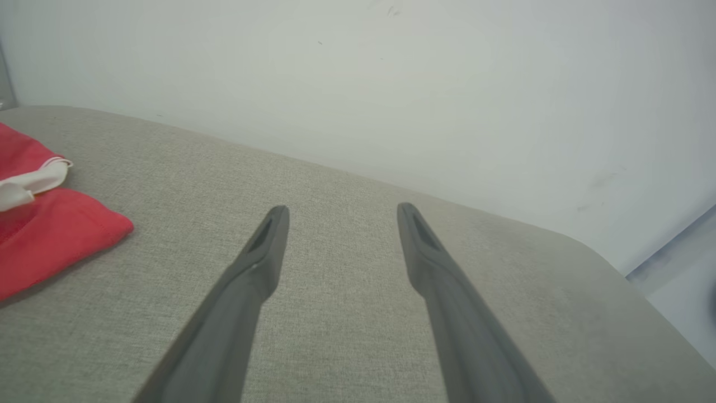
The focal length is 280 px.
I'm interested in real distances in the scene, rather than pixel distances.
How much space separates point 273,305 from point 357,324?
7.1cm

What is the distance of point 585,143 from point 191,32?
2.957 feet

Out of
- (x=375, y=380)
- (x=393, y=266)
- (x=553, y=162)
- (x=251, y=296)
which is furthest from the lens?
(x=553, y=162)

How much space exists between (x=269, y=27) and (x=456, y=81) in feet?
1.217

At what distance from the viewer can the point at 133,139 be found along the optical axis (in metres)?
0.338

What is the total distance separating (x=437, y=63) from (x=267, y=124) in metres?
0.362

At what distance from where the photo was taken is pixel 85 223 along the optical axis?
7.74 inches

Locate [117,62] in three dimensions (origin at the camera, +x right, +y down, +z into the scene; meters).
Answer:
(-0.435, -0.238, 0.480)

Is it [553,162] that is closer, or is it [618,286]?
[618,286]

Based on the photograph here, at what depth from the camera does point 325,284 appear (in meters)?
0.249

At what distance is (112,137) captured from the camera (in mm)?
327

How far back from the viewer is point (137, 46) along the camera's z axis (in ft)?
1.540

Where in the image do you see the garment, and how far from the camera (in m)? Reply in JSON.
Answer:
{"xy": [51, 235], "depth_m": 0.179}

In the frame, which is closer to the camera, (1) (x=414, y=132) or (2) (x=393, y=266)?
(2) (x=393, y=266)

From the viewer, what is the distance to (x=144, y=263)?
207 millimetres

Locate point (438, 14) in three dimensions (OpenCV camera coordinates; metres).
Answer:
(0.149, -0.324, 0.488)

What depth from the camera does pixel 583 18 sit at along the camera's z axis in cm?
51.1

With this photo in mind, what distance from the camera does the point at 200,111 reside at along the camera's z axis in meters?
0.542
